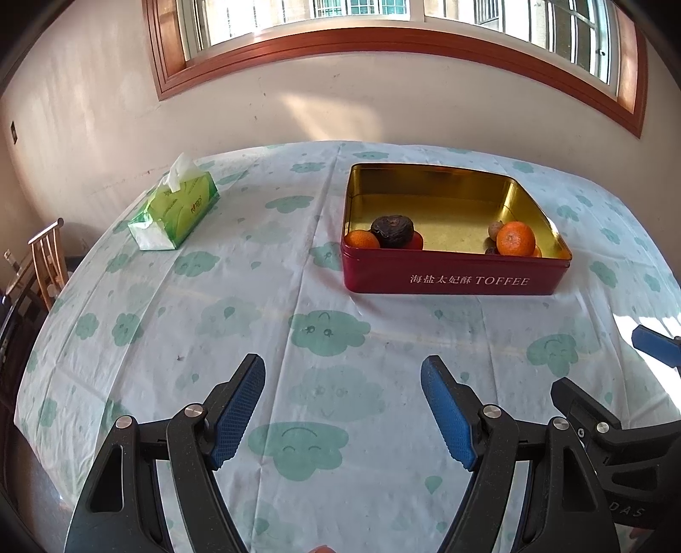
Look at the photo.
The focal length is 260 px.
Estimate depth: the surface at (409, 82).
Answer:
465 mm
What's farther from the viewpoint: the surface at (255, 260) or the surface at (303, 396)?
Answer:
the surface at (255, 260)
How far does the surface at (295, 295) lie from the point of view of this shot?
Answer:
242 mm
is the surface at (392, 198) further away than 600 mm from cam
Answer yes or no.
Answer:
no
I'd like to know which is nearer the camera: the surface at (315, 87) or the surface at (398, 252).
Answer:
the surface at (398, 252)
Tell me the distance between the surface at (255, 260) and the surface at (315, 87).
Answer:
521 mm
